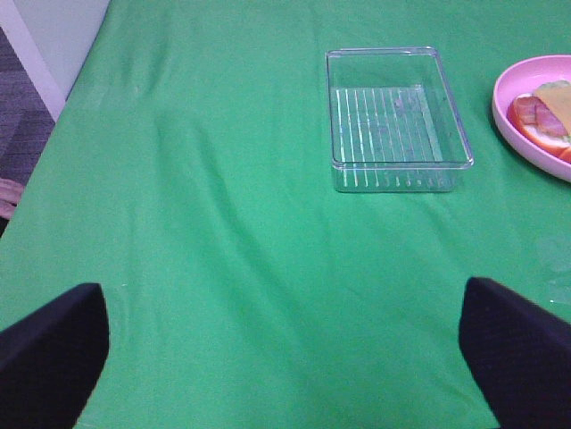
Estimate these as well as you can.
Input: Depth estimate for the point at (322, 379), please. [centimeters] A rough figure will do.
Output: 34 cm.
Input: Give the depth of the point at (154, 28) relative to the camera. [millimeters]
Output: 663 mm.
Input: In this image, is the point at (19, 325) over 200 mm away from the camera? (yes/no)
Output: No.
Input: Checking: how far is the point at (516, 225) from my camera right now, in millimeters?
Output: 427 mm.
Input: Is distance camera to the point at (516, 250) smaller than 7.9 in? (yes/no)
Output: No.
